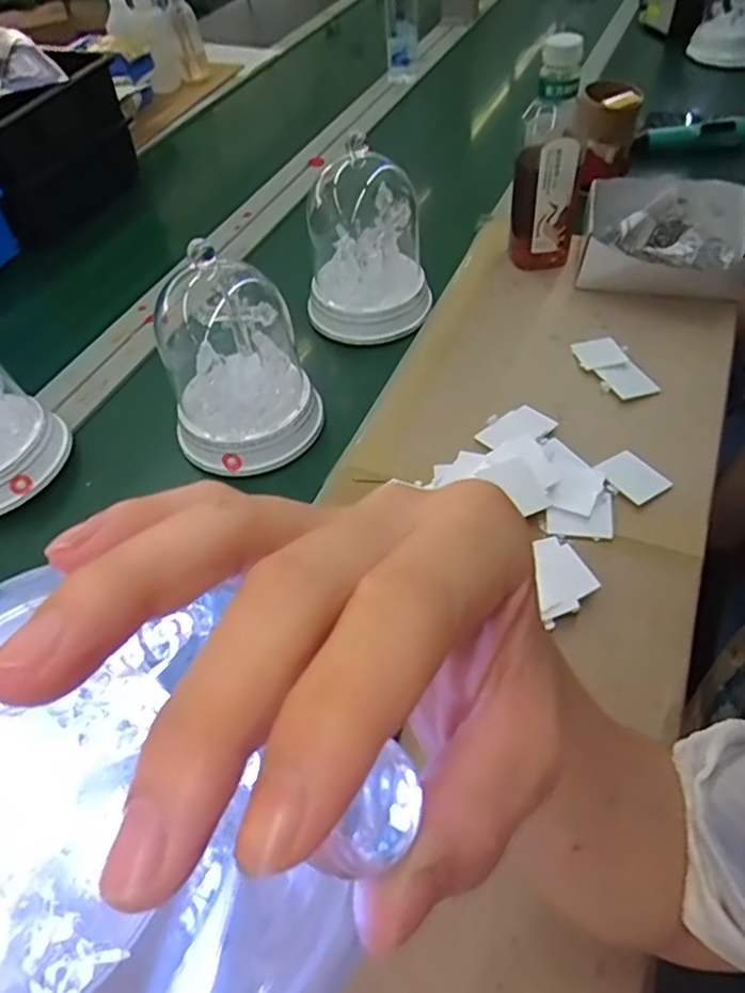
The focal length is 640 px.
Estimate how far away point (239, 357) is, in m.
0.56
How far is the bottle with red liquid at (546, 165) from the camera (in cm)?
76.6
